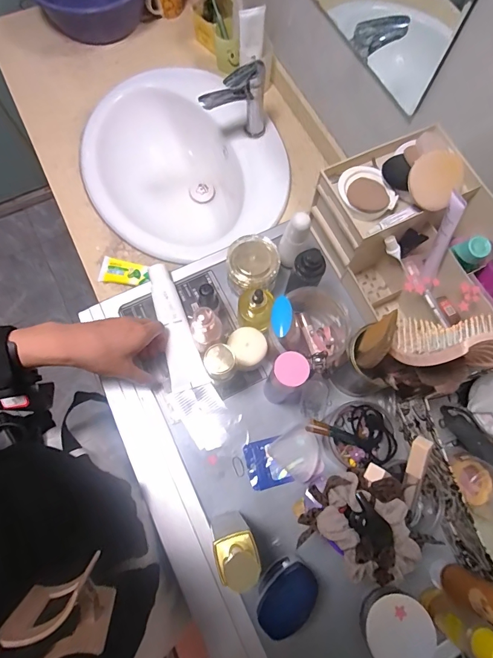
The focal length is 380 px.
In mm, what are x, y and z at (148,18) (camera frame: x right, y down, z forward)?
(-265, -838, 1026)

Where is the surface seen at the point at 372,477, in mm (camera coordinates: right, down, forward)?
(126, 148, 380)

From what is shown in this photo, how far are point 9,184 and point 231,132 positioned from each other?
1130mm

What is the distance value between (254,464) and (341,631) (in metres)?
0.208

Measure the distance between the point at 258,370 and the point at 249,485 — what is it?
0.150 m

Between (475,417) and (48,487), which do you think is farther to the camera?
(475,417)

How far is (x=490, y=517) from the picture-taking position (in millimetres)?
414

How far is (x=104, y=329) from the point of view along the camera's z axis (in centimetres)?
43.0

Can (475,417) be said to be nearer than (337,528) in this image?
No

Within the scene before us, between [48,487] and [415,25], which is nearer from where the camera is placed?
[48,487]

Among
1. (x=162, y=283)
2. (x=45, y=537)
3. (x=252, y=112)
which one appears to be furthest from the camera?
(x=252, y=112)

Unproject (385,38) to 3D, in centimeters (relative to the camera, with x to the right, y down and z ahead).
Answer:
(30.6, -64.1, 83.8)

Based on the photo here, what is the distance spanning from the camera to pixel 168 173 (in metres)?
1.013

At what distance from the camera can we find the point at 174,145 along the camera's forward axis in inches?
38.70

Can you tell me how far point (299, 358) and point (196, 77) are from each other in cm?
88.8

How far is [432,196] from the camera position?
464 millimetres

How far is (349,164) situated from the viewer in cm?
49.2

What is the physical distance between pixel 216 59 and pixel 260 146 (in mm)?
293

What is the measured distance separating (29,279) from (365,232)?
1555 mm

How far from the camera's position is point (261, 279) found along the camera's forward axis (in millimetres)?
512

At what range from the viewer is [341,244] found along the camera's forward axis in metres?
0.508

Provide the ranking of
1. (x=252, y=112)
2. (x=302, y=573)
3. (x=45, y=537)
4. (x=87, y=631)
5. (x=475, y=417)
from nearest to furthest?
(x=87, y=631), (x=45, y=537), (x=302, y=573), (x=475, y=417), (x=252, y=112)

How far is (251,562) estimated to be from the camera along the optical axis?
303mm
